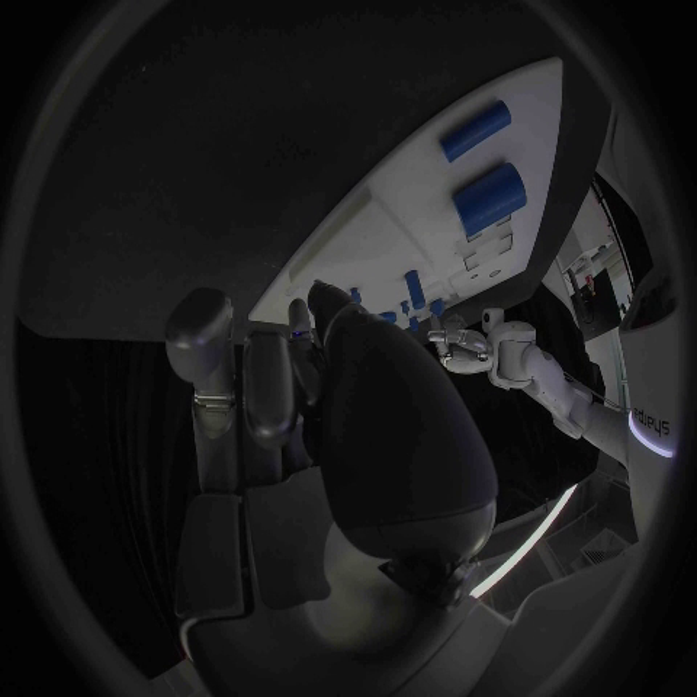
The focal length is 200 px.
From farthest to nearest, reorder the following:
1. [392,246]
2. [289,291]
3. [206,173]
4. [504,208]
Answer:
[289,291]
[392,246]
[504,208]
[206,173]

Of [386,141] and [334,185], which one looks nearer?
[386,141]

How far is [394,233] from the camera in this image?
0.15 meters

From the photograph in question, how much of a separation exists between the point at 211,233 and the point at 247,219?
0.108 feet

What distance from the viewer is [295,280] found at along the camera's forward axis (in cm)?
18.2

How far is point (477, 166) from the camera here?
0.10 m

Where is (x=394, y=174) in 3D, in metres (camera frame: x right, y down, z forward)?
(0.036, -0.097, 0.114)

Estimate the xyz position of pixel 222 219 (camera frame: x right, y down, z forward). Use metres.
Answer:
(-0.092, -0.078, 0.121)

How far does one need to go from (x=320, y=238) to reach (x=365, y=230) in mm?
38

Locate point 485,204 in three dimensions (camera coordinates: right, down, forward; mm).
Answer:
(111, -89, 112)

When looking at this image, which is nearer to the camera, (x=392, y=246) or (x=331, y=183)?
(x=331, y=183)

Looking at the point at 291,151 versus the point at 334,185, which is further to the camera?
the point at 334,185

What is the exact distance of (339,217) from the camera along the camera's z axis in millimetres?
137

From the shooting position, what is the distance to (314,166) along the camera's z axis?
0.348 feet

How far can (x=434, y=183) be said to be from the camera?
12.2cm

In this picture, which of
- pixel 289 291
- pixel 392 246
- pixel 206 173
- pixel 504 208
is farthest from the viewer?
pixel 289 291

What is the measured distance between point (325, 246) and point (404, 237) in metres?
0.07

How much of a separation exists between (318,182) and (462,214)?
112 mm

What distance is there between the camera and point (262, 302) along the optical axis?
0.750ft

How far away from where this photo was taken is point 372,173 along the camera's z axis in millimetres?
113

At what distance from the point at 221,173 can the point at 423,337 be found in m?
0.69

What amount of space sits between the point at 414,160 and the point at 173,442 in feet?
3.54

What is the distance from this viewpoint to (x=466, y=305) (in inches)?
17.36
